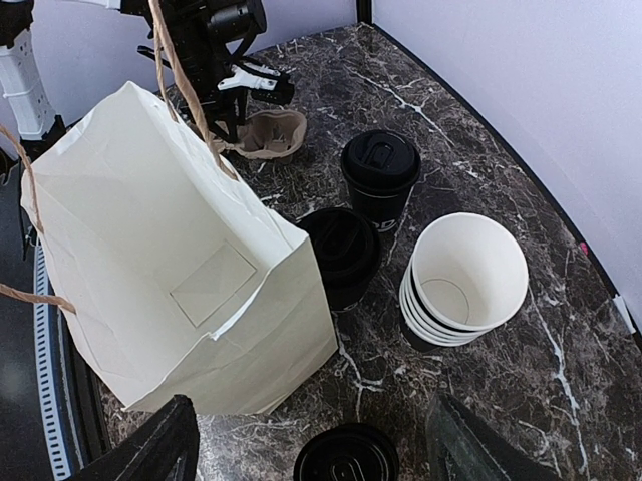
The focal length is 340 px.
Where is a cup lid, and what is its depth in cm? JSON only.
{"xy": [379, 159], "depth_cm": 35.2}
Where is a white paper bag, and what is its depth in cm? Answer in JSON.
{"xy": [193, 286], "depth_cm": 43.6}
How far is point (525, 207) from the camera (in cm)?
43.6
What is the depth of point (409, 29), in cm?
62.8
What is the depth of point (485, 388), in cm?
33.3
